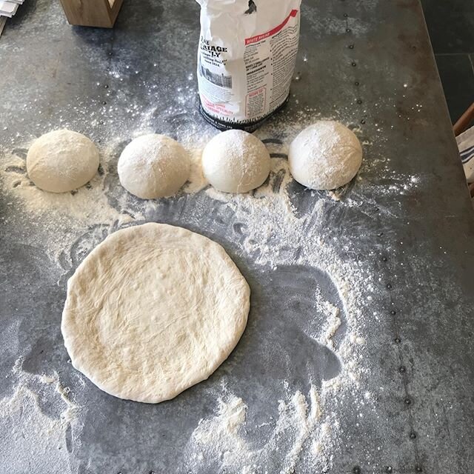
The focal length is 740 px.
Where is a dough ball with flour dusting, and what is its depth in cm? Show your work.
Pixel: (325, 155)
Opposite edges: (289, 169), (359, 142)
Span in the image = √((359 − 289)² + (169 − 142)²) = 75 px
Real span ≈ 11.5 cm
Distance from the camera = focal length × real span ÷ span in the image = 740 × 11.5 ÷ 75 = 113.5 cm
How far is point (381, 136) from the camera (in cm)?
121.9
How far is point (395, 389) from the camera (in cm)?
105.6
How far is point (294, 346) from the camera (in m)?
1.082
